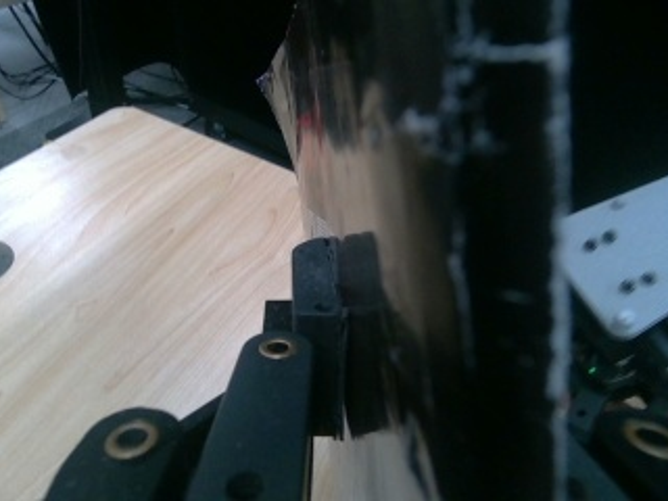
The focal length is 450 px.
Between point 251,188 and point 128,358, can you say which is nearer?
point 128,358

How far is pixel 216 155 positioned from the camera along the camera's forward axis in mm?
469

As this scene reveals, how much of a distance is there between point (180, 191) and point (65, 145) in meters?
0.139

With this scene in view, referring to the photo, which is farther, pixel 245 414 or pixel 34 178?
pixel 34 178

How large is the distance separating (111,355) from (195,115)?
1.398 metres

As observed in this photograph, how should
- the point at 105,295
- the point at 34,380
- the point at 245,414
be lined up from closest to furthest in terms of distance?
1. the point at 245,414
2. the point at 34,380
3. the point at 105,295

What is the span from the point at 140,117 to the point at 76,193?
141 mm

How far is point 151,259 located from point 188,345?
0.089 metres

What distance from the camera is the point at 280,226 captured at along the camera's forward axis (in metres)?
0.414

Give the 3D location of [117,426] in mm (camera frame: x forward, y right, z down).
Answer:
(59, -29, 24)

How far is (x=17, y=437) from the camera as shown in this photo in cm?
24.7

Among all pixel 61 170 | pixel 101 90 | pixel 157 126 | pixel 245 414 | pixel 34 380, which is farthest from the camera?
pixel 101 90

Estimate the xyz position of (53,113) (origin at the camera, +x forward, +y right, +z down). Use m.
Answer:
(1.456, -0.962, -0.470)

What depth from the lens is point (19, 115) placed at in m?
1.414

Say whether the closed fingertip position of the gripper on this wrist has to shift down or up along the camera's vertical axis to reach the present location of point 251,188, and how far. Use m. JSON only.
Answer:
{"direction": "up", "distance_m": 0.067}

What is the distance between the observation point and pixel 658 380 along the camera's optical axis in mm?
192

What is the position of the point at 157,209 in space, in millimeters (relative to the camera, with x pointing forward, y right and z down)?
(398, -161, -37)

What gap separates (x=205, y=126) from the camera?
5.001 ft

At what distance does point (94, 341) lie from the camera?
0.299m

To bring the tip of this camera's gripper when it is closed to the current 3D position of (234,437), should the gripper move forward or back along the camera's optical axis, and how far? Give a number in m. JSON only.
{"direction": "back", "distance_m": 0.057}

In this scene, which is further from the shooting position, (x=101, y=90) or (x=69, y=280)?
(x=101, y=90)

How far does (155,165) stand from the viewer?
44.1 centimetres

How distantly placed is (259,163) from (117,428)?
0.434m

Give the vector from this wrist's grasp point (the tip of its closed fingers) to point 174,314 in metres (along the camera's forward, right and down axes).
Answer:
(0.214, -0.119, 0.041)

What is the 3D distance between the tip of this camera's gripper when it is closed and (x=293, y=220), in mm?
314

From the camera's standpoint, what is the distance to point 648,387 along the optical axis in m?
0.195

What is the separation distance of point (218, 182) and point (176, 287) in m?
0.136
